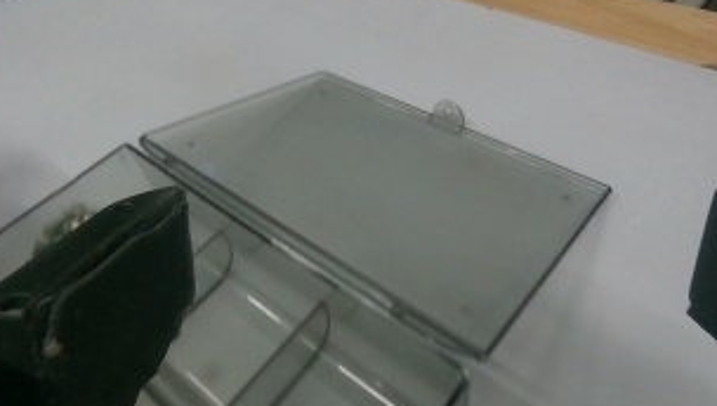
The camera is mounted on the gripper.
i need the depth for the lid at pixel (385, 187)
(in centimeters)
The lid at pixel (385, 187) sits about 25.4 cm away.
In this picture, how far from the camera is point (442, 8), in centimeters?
35.3 cm, roughly.
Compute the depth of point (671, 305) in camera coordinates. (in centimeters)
I'd say 19.4 cm.
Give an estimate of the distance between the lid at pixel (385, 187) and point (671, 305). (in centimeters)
It's about 13.2 cm.
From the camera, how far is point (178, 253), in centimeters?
Roughly 7.9 cm.
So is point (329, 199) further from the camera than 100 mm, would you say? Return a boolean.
True
